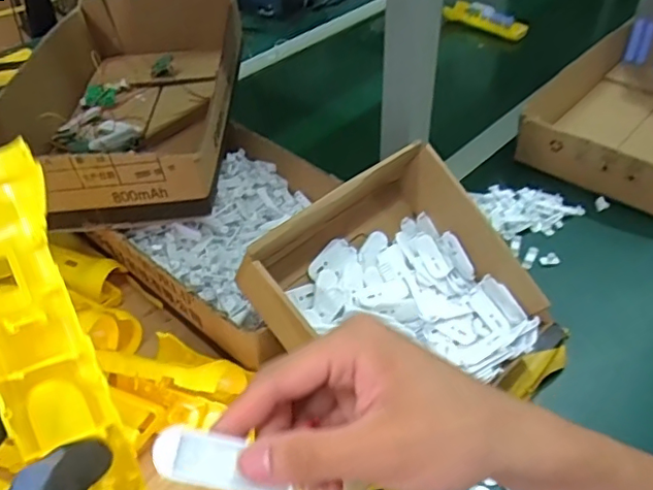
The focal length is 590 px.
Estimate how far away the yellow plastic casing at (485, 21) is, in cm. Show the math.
Opposite edges: (444, 6), (527, 32)
True size ≈ 17.0 cm
Size in pixels = sqrt((527 - 444)^2 + (32 - 6)^2) = 87 px
Depth = focal length * true size / size in pixels = 590 * 17.0 / 87 = 115.3 cm
